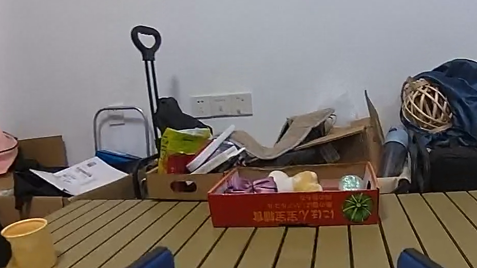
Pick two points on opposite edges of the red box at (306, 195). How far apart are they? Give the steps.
Physical size ≈ 32.5 cm
Edge pixels: (208, 200), (378, 192)
Apparent size = √((378 - 208)² + (200 - 192)²) = 170 px
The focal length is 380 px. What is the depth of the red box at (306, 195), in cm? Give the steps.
Distance from the camera = focal length · physical size / apparent size = 380 · 32.5 / 170 = 72.6 cm
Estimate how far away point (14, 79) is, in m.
1.633
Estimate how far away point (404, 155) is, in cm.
102.3
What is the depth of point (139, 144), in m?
1.586
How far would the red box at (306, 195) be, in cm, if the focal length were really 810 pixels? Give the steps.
Distance from the camera = focal length · physical size / apparent size = 810 · 32.5 / 170 = 154.9 cm
